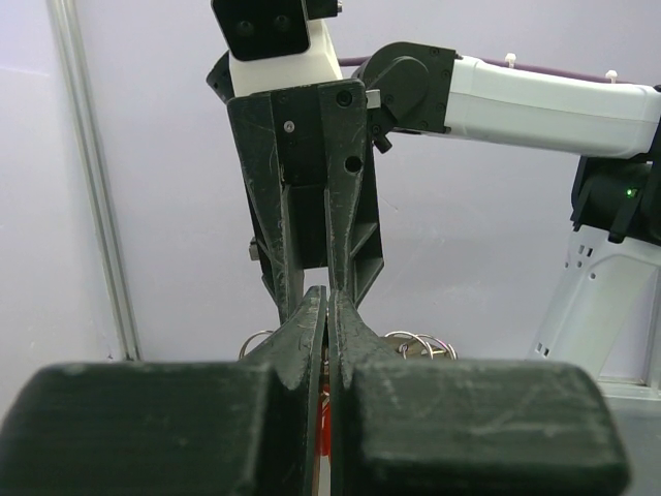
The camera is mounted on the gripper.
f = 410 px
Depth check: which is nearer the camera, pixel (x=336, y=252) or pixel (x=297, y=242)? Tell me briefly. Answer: I'd say pixel (x=336, y=252).
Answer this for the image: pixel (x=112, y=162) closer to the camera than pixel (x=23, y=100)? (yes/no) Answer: No.
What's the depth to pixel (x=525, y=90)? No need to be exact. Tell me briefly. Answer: Somewhere near 30 cm.
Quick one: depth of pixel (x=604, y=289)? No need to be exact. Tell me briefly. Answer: The depth is 36 cm.
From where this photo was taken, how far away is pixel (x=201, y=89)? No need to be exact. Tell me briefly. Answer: Looks like 72 cm.
